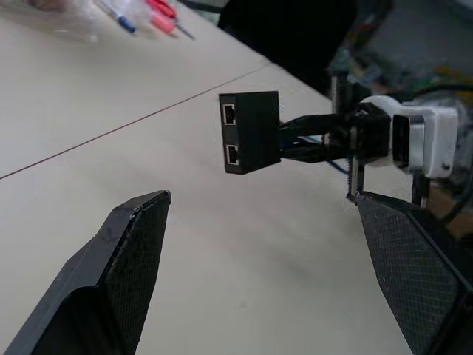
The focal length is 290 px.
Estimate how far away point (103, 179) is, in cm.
23.6
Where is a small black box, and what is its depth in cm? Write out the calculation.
Pixel: (248, 114)
Edges: (248, 93), (252, 171)
Size in the image = sqrt((252 - 248)**2 + (171 - 93)**2) = 78 px
True size ~ 4.8 cm
Distance = focal length * true size / size in the image = 290 * 4.8 / 78 = 17.8 cm
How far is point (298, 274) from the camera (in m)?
0.254
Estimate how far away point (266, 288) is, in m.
0.230
